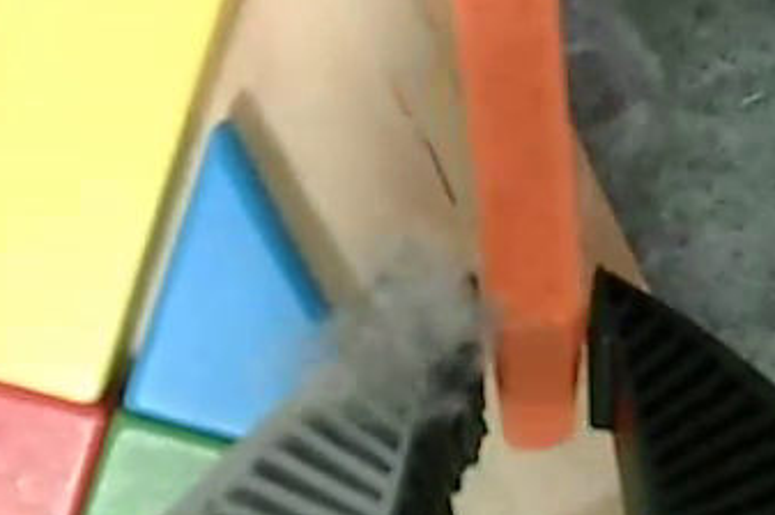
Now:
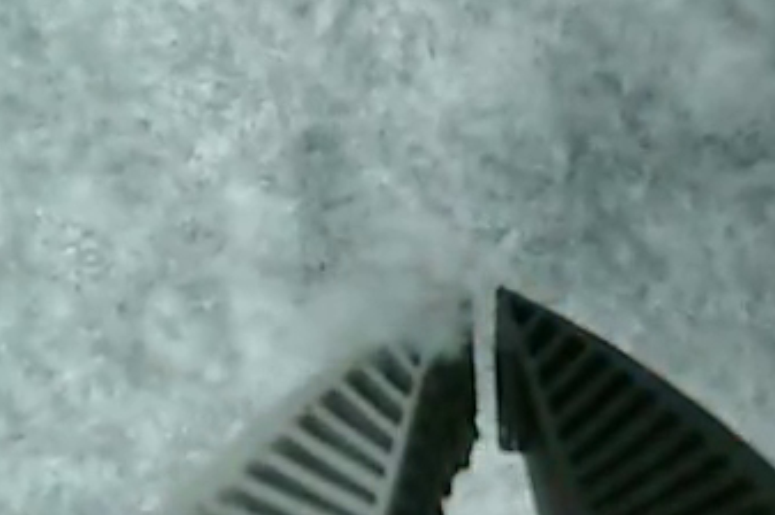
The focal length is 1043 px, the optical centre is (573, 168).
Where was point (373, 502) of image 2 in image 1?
on the gripper
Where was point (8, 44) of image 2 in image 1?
out of view
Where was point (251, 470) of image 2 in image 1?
on the gripper
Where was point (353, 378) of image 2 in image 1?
on the gripper
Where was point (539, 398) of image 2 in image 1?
on the gripper
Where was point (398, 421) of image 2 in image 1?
on the gripper
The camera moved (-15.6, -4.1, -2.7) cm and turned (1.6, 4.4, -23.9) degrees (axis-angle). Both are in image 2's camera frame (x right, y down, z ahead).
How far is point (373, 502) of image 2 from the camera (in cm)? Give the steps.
Same point in image 1: it moves with the camera, so can't triangulate
Depth ≈ 9.1 cm
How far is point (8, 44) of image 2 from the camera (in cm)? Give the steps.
Same point in image 1: out of view, so can't triangulate
Depth ≈ 12.8 cm
